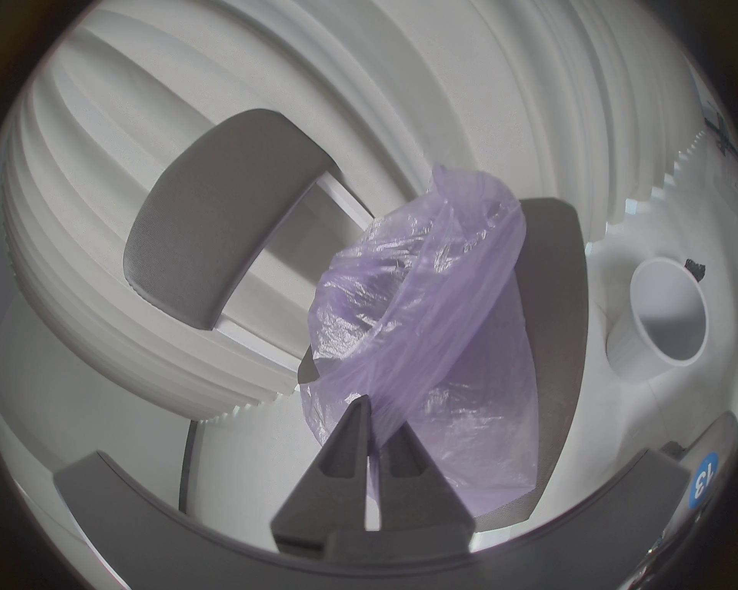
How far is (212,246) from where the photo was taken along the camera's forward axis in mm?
242

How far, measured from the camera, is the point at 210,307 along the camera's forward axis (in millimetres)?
247

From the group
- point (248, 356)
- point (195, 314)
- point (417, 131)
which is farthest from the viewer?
point (248, 356)

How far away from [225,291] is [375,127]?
0.391 metres

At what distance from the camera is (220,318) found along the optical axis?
0.901ft

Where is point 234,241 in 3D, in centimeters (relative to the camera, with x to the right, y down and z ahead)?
(-20.5, -8.2, 26.3)

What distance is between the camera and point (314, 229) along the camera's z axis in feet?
1.586

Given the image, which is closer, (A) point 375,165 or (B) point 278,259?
(A) point 375,165

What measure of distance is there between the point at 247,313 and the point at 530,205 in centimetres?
69.2

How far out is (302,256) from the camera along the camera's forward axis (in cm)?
48.9

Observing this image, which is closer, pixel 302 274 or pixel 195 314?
pixel 195 314

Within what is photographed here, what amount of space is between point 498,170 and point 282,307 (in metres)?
0.697

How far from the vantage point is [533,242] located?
19.6 cm

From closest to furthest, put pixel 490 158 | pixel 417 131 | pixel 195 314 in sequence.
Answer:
pixel 195 314 → pixel 417 131 → pixel 490 158

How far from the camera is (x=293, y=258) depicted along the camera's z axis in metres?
0.480

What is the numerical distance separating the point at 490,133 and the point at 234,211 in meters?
0.512

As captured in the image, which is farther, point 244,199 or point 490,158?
point 490,158

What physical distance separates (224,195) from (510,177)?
22.84 inches

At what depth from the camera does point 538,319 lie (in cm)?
15.3

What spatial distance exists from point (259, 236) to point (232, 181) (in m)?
0.101

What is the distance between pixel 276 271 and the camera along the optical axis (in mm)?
499

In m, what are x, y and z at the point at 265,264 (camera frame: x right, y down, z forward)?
(-0.271, -0.080, 0.482)

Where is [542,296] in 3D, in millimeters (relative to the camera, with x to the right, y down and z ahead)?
(173, 1, 161)
